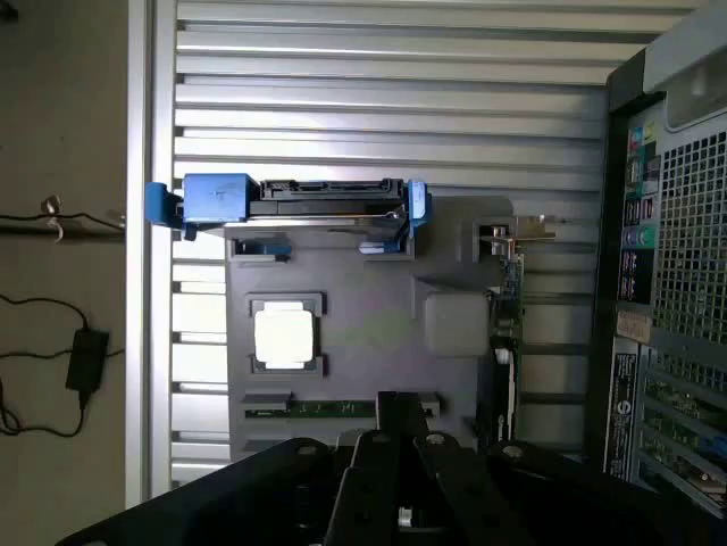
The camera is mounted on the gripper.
Checking: how far is the point at (148,363) from my camera right now? roughly 358 mm
Length of the straight line joining the white-topped chip @ (284,337) and the grey fixture @ (376,330)? roughly 69 mm
Report the depth value at the white-topped chip @ (284,337). roughly 327 mm
What distance is the ram @ (327,405) from the camera at? roughly 336 mm
How far is the ram @ (327,405) located from the point at (469,363)? roughly 112 mm
Using depth, how far is the point at (625,35) from the point at (211,171)? roughly 331 mm
